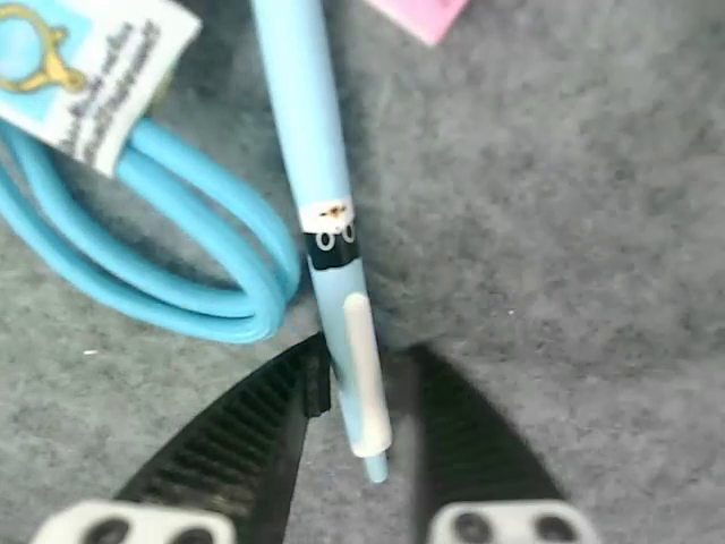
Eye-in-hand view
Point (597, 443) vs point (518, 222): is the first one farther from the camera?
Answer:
Yep.
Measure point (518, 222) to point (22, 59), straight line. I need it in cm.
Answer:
Estimated: 8.9 cm.
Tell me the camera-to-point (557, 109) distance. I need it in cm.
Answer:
Its depth is about 9.4 cm.
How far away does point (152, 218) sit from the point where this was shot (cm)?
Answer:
About 10.6 cm.
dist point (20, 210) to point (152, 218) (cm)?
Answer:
About 2.4 cm.
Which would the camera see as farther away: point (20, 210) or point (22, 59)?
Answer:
It's point (20, 210).
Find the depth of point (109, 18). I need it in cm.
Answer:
It's roughly 7.5 cm from the lens.
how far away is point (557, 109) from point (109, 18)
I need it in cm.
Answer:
Roughly 7.5 cm.
